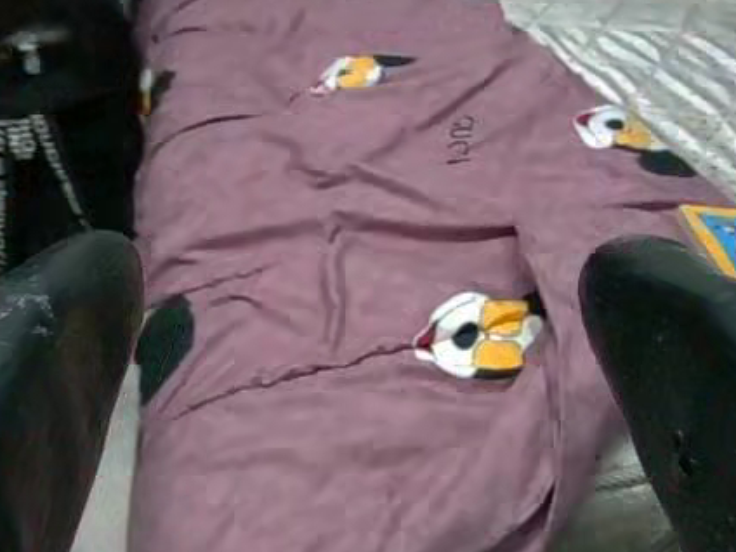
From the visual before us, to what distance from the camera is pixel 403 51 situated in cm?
87.8

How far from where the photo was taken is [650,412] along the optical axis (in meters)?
0.087

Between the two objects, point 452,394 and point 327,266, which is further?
point 327,266

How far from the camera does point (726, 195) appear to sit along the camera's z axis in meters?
0.624

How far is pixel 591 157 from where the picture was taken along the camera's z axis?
0.661m

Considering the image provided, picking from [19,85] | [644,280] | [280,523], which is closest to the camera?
[644,280]

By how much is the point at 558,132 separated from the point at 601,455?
375 millimetres

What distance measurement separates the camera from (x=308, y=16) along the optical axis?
0.992 metres

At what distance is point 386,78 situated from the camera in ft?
2.700

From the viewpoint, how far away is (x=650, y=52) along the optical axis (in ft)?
2.750

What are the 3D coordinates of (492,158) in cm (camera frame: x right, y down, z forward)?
(11.8, -11.4, 68.2)

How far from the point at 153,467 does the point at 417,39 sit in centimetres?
63.2

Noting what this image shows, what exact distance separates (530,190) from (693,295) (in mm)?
573

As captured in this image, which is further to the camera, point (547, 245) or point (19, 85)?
point (19, 85)

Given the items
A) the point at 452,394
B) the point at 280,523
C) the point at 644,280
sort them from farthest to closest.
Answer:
the point at 452,394
the point at 280,523
the point at 644,280

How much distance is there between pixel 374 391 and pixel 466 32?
1.884ft

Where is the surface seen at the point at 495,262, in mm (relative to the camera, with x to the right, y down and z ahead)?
(100, -11, 569)

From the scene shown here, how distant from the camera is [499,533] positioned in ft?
1.307

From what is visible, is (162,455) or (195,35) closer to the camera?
(162,455)

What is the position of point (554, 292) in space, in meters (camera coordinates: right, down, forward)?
(0.118, 0.010, 0.462)

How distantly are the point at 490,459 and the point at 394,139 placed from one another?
1.298 feet

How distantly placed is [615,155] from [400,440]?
0.365 meters

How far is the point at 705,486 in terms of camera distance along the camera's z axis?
0.076m
